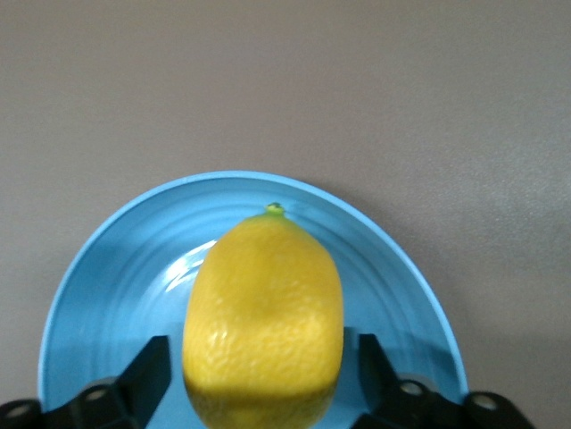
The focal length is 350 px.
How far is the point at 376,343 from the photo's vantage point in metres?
0.14

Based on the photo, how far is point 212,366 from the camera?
11.3cm

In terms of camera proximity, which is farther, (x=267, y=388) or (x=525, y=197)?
(x=525, y=197)

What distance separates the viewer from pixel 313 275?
12.3 cm

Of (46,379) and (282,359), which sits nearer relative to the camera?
(282,359)

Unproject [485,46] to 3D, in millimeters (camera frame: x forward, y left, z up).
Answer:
(153, -88, 76)

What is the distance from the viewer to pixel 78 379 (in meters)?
0.17

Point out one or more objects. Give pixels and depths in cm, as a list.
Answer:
- lemon [265, 316]: 11.3 cm

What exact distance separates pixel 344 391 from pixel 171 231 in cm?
11.2

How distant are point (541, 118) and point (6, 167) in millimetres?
292

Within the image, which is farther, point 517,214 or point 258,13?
point 258,13

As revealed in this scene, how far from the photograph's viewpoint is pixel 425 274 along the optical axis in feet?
0.51

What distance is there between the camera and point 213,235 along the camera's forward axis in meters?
0.17

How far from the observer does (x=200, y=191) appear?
0.16 meters

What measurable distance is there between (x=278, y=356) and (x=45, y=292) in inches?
6.63

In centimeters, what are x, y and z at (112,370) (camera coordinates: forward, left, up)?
(17.7, 9.0, -8.0)

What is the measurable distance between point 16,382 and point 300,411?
19.2 cm

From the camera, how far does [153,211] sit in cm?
16.5
